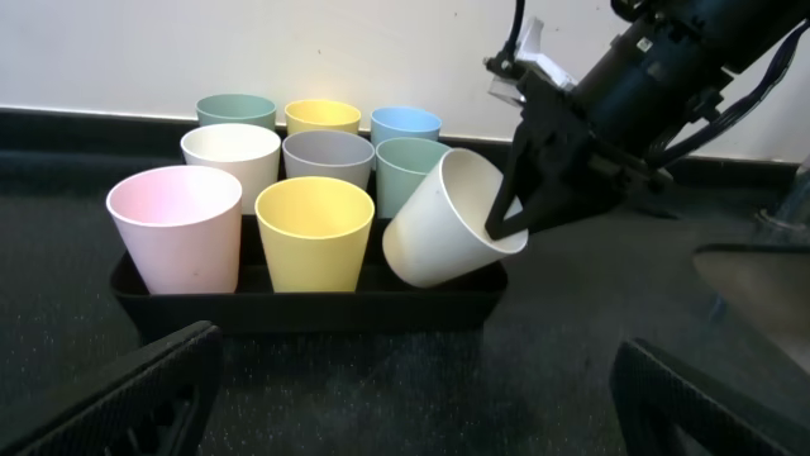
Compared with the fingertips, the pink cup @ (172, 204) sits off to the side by 6.3 inches left.
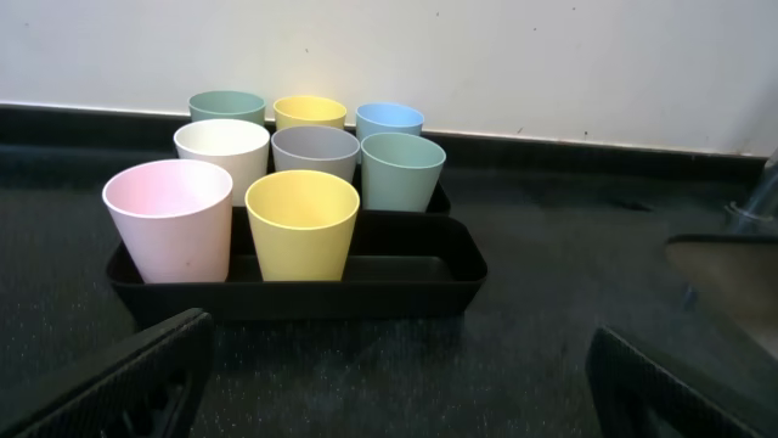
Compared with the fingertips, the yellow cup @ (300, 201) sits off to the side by 2.9 inches left.
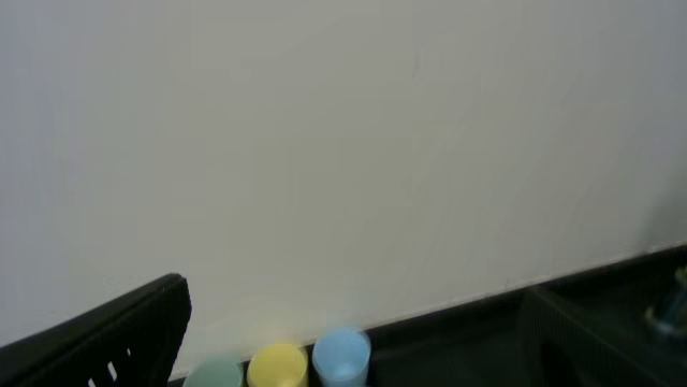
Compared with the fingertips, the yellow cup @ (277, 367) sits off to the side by 3.7 inches left.
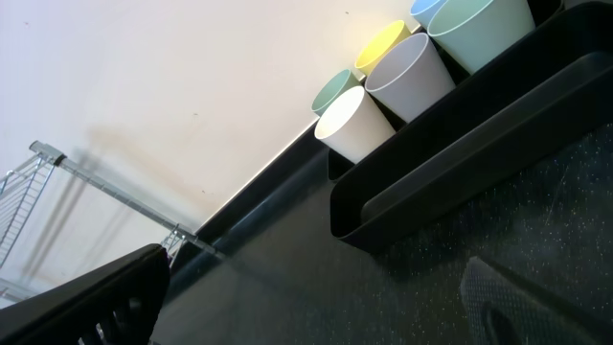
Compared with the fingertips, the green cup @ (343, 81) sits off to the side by 1.4 inches right.
